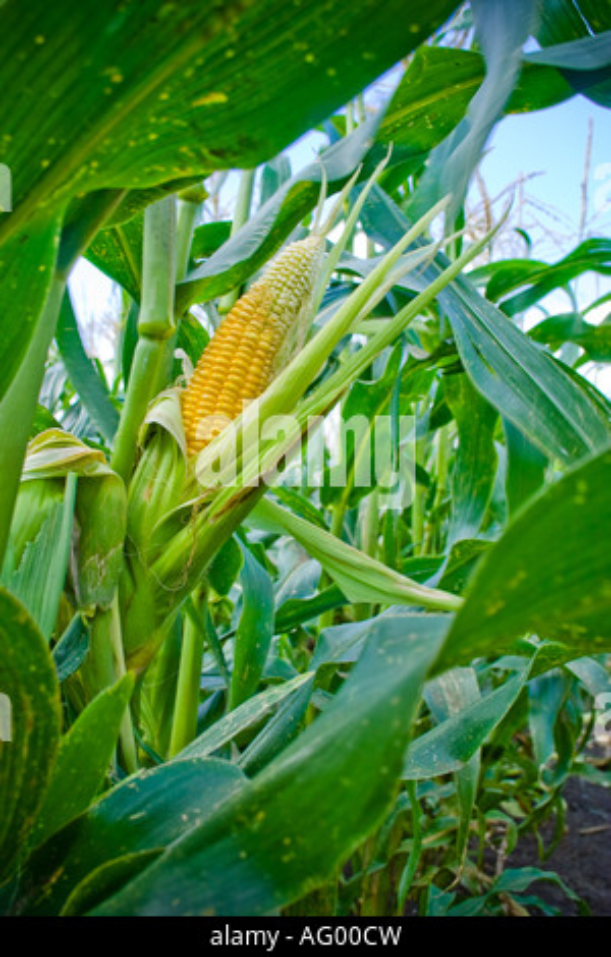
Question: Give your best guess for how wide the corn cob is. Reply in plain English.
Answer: 1.7 in

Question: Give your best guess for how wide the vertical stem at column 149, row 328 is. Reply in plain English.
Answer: 0.7 in

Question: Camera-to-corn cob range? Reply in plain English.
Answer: Looks like 19.5 in.

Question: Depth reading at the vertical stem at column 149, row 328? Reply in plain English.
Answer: Depth: 18.5 in.

